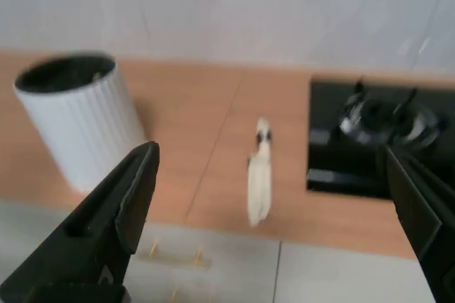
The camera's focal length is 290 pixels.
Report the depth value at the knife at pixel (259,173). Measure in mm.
532
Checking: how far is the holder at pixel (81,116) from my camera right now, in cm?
41.7
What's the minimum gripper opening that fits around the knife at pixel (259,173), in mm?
45
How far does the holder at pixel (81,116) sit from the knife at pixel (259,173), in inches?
11.8
